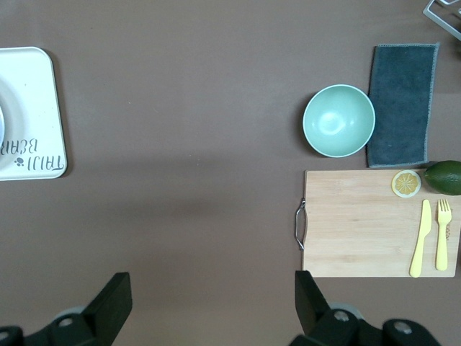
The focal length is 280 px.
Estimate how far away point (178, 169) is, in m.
0.587
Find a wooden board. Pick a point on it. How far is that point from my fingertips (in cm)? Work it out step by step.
Where the fingertips would meet: at (213, 275), depth ≈ 16.4 cm
Wooden board: at (362, 228), depth ≈ 58.9 cm
Forward = object depth − fingertip depth = 58.9 − 16.4 = 42.5 cm
Right of the fingertips ≈ 28.8 cm
Down from the fingertips ≈ 5.6 cm
Total distance = √(forward² + right² + down²) = √(42.5² + 28.8² + 5.6²) = 51.6 cm
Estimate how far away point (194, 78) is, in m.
0.556
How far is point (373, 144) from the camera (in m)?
0.567
